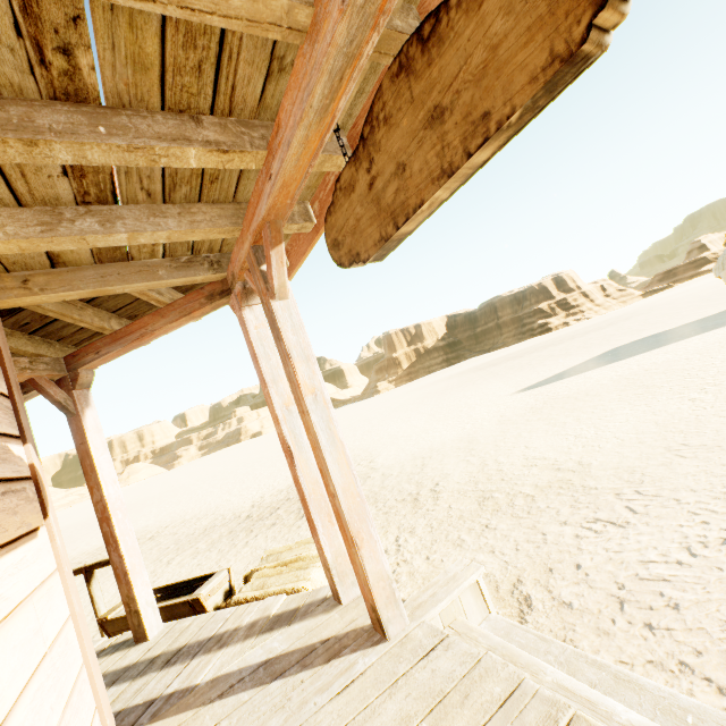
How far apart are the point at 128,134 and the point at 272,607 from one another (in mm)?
3454

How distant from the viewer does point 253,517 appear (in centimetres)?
873

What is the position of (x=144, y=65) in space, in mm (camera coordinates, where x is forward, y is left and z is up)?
(1431, 861, 1174)

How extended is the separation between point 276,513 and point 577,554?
6769mm

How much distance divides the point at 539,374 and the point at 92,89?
17301mm

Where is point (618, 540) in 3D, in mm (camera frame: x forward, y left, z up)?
(3057, -2154, -1495)

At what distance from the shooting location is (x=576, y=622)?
2395mm

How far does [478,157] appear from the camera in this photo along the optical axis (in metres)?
1.28

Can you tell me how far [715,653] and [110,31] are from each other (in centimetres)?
388

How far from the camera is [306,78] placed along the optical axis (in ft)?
4.67

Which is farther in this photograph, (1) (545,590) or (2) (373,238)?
(1) (545,590)

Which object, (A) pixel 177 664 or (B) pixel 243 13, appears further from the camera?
(A) pixel 177 664

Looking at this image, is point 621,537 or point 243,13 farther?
point 621,537

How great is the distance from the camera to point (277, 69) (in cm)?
164

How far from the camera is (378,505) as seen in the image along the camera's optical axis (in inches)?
247

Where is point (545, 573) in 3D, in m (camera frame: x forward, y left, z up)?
(2.98, -1.50, -1.73)

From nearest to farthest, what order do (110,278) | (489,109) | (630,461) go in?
1. (489,109)
2. (110,278)
3. (630,461)

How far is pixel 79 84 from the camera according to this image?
141cm

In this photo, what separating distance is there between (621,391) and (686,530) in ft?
19.6

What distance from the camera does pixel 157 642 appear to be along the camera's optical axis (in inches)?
128

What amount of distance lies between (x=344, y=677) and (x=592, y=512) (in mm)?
2893

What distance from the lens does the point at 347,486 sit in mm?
2311

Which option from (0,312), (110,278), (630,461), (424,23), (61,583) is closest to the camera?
(424,23)
